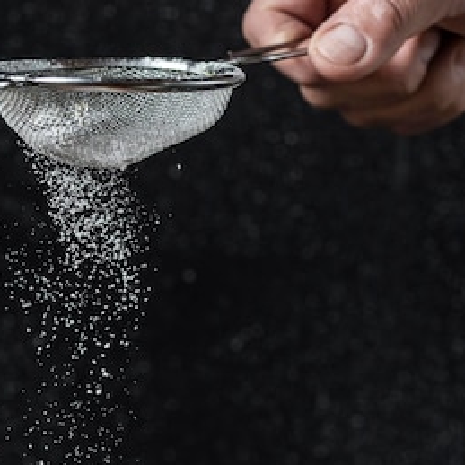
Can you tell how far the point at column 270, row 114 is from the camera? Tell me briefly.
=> Looks like 102.1 centimetres.
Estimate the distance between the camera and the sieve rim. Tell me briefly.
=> It's about 73.8 centimetres away.
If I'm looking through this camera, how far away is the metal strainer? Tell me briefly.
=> It's roughly 74.5 centimetres from the lens.
